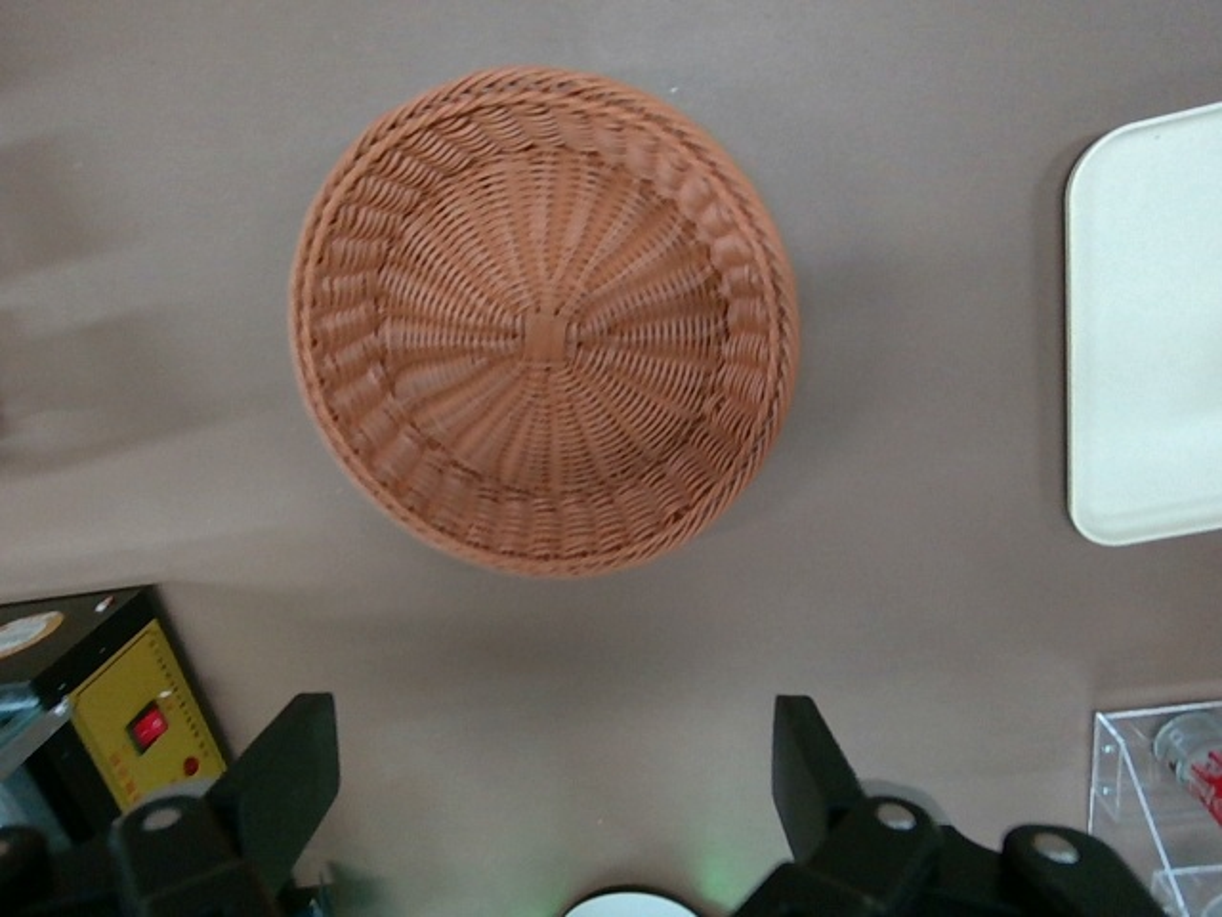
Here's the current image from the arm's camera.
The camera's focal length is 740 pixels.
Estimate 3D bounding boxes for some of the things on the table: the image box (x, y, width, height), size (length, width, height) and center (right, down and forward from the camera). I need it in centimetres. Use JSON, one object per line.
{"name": "round wicker basket", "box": [290, 69, 508, 508], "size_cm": [28.2, 27.9, 6.0], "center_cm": [-3.8, -7.1, 44.8]}

